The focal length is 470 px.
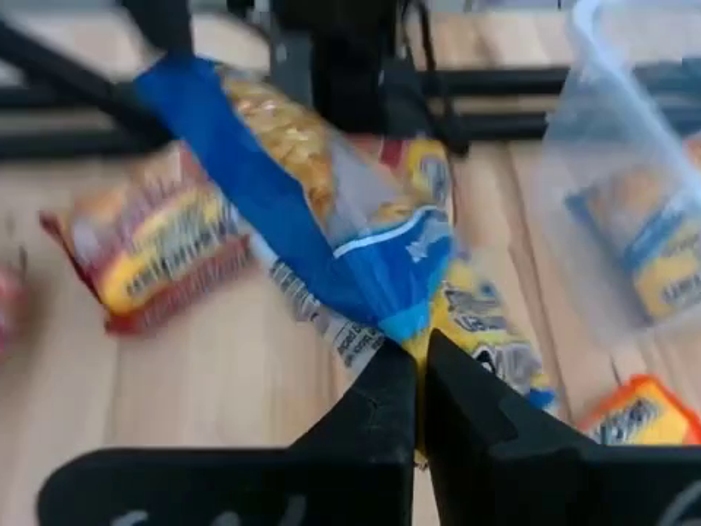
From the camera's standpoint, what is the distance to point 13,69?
1.029 ft

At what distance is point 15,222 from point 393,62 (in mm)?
316

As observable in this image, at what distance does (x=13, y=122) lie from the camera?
0.391 m

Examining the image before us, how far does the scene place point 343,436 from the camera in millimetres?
60

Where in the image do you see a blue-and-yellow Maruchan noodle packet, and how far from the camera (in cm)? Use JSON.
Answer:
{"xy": [300, 184], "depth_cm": 10.7}

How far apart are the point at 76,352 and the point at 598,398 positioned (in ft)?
1.099

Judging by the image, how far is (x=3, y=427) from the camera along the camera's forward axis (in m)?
0.286

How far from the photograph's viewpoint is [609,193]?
0.284 metres

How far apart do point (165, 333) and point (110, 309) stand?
0.037 m

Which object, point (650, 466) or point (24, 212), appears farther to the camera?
point (24, 212)

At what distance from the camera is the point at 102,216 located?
32.0cm

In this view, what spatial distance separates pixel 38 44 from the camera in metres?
0.312

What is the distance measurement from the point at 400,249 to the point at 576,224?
281 mm

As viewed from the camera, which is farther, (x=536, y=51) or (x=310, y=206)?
(x=536, y=51)

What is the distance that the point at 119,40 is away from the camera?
45.6 cm

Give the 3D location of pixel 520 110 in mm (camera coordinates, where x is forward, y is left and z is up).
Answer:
(410, -150, 134)

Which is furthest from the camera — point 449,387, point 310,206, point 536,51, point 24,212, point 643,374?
point 536,51

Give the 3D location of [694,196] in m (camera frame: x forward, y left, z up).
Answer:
(0.192, -0.145, 0.028)
